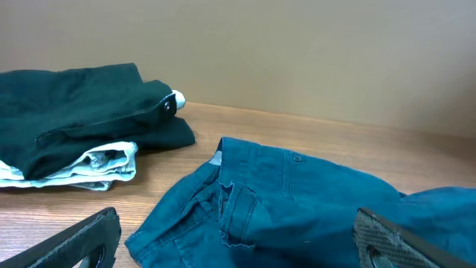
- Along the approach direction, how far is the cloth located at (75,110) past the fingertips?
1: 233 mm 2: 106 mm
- 1
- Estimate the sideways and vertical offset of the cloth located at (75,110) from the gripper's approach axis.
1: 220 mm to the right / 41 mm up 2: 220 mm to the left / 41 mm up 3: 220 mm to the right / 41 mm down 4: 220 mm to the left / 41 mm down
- 4
